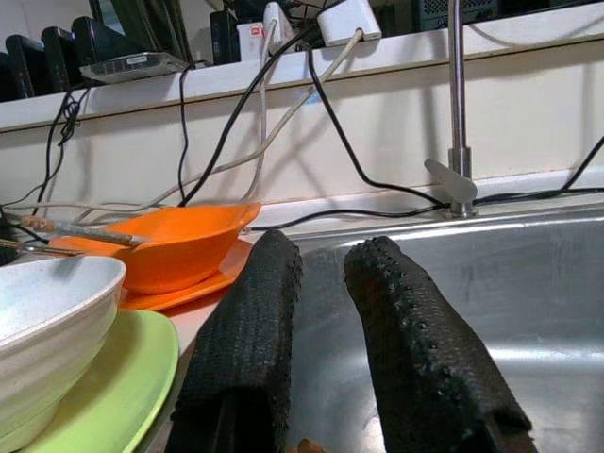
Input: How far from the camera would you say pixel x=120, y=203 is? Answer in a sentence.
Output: Along the camera's viewing axis, pixel x=120, y=203 is 594 mm out.
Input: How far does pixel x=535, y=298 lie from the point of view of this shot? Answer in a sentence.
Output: The depth of pixel x=535, y=298 is 463 mm.
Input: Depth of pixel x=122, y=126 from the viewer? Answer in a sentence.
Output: By my estimate, pixel x=122, y=126 is 573 mm from the camera.
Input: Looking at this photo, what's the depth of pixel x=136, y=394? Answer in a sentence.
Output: Pixel x=136, y=394 lies at roughly 190 mm from the camera.
